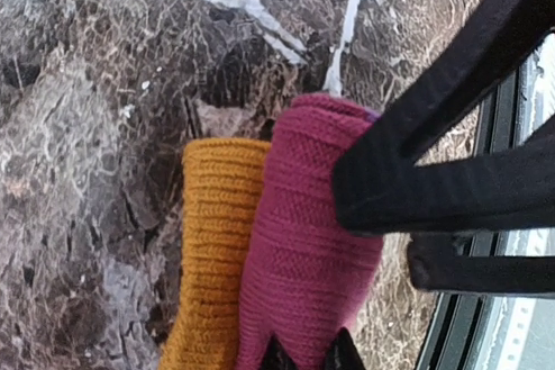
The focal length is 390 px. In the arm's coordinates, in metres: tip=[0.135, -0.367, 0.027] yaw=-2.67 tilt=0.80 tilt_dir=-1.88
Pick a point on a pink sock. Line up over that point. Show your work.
Pink sock: pixel (307, 278)
Spot straight below the gripper: (265, 318)
Gap right in the image ≈ -0.009 m (as if seen from straight overhead; perspective puts the point's pixel right of the landing spot)
Gap up in the image ≈ 0.022 m
Image right, in the arm's axes = (cos(yaw), sin(yaw)) = (cos(-2.67), sin(-2.67)) = (-0.891, -0.454)
Image up, in the arm's axes = (-sin(yaw), cos(yaw)) = (0.454, -0.891)
Move = gap right × image right + gap up × image up = -0.009 × (-0.891, -0.454) + 0.022 × (0.454, -0.891) = (0.018, -0.016) m
Goal = tip + move = (0.135, -0.367) + (0.018, -0.016) = (0.153, -0.383) m
Length of the move = √(0.018² + (-0.016)²) = 0.024 m
Lined up already (within 0.02 m)? 0.024 ≥ 0.02, so no
